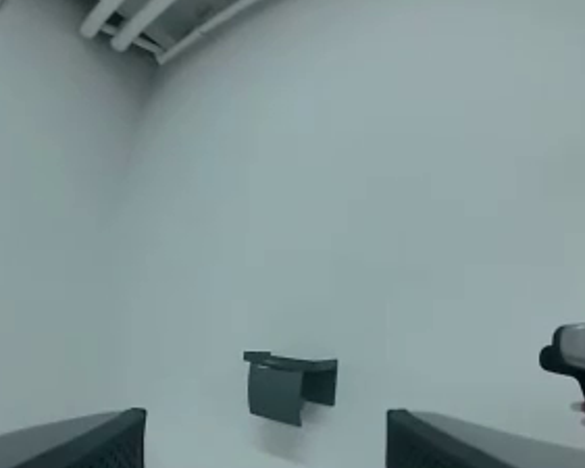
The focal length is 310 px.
camera range to the dark holder @ (288, 387) ... 55.2 cm
camera range to the spot at pixel (234, 111) ... 113.3 cm
camera range to the spot at pixel (292, 152) ... 89.5 cm
camera range to the spot at pixel (284, 73) ... 104.4 cm
camera range to the spot at pixel (65, 219) ... 120.1 cm
camera range to the spot at pixel (144, 125) ... 158.7 cm
